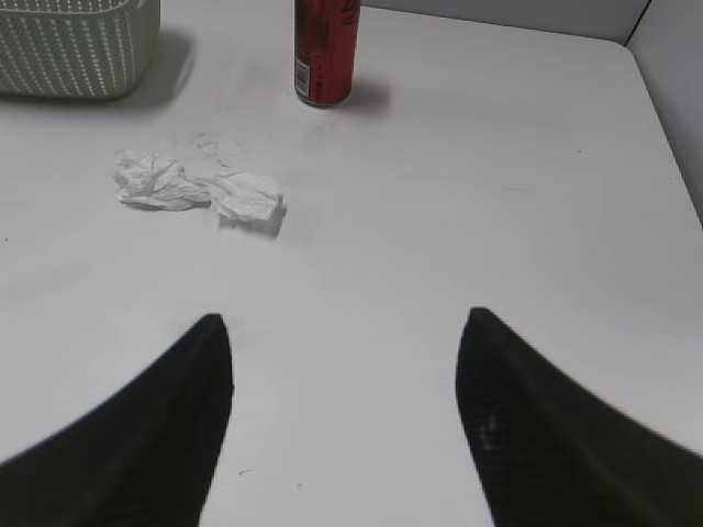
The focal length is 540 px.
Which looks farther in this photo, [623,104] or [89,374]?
[623,104]

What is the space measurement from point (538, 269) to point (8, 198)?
0.388 m

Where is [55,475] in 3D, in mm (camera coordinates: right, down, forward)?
(-35, 27, 64)

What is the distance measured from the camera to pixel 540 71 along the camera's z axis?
1.823 ft

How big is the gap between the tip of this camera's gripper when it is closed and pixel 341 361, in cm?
21.6

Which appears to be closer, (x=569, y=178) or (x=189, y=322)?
(x=189, y=322)

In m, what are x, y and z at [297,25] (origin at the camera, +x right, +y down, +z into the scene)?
(-0.047, -0.181, 0.451)

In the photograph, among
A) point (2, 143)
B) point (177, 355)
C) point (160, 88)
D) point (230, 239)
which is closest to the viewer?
point (177, 355)

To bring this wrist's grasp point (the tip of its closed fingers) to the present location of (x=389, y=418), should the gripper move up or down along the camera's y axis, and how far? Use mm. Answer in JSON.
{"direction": "down", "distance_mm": 76}

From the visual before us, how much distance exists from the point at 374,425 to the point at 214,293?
0.134 m

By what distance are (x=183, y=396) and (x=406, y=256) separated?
309mm

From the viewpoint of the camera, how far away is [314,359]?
13.05 inches

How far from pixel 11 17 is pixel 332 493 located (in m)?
0.389

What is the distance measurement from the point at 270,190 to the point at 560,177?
0.242m

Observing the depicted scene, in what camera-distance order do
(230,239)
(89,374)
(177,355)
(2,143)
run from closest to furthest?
(177,355), (89,374), (230,239), (2,143)

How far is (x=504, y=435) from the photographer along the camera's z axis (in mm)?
95

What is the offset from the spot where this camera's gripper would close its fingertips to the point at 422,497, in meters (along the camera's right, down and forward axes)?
(0.037, 0.109, 0.165)

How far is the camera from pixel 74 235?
378 millimetres

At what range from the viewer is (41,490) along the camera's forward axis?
0.198ft

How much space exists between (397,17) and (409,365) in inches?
16.74

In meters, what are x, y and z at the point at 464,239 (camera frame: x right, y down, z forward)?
(0.082, -0.003, 0.403)

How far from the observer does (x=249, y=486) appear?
28.3 cm

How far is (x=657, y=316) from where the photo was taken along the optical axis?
1.220ft

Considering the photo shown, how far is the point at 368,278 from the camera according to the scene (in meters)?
0.374

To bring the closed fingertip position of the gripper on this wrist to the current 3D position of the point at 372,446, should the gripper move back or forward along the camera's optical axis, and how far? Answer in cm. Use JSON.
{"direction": "forward", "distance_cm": 18.0}

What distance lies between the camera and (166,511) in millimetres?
78

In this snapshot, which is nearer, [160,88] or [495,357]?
[495,357]
